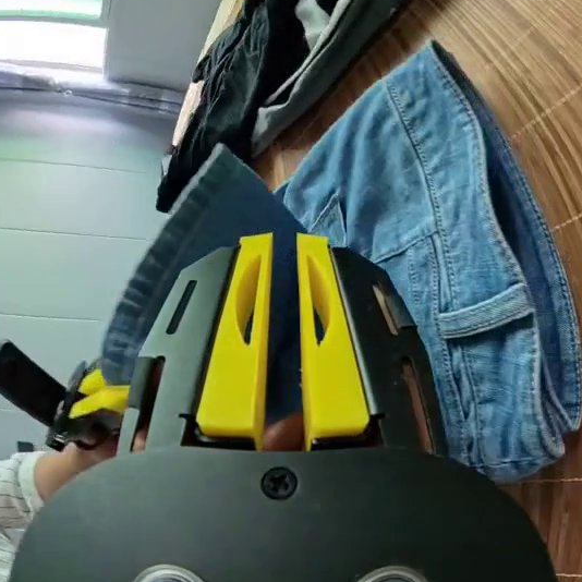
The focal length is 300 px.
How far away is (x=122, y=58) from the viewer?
5.794 ft

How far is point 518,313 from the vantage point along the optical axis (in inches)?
4.98

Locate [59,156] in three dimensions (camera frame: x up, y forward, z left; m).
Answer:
(1.092, 1.979, 2.006)

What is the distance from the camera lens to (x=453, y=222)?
0.173 m

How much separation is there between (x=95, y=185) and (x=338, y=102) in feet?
8.293

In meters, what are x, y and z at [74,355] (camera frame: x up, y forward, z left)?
(-0.520, 1.892, 1.582)

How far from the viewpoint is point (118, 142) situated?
2.240m

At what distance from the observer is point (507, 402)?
13.1cm

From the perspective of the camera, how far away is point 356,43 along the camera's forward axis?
0.888 ft

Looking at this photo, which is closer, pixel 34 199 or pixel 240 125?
pixel 240 125

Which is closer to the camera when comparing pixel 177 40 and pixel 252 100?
pixel 252 100

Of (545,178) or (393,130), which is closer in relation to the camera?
(545,178)

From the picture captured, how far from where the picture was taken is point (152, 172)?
2.349 m

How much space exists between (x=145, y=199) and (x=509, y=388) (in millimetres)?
2659

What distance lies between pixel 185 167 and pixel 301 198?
14.51 inches

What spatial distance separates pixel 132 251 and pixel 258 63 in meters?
2.154

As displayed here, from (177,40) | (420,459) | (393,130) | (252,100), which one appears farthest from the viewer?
(177,40)

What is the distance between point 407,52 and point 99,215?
2.525 metres

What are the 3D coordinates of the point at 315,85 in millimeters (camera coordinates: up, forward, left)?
(261, 332, -33)

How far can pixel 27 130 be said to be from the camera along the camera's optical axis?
6.020 ft

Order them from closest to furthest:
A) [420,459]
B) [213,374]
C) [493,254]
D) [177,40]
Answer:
[420,459]
[213,374]
[493,254]
[177,40]

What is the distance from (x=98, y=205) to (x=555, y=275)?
269.8 cm

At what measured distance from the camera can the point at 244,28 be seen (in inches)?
17.40
